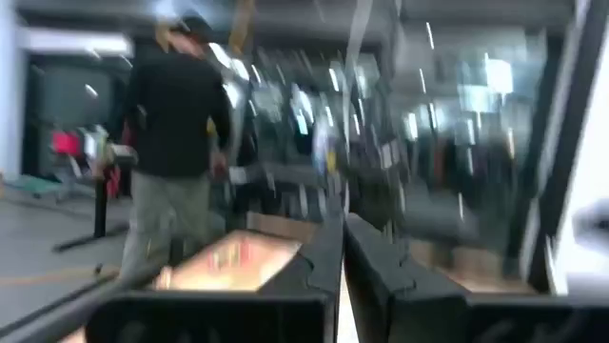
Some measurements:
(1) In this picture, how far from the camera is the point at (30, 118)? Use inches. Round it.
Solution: about 147 in
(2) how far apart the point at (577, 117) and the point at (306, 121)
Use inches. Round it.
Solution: about 77 in
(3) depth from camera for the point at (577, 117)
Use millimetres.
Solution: about 692 mm
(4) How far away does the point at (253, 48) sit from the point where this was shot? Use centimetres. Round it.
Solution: about 271 cm
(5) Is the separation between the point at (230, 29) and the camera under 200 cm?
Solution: no
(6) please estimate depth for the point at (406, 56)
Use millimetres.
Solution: about 2331 mm
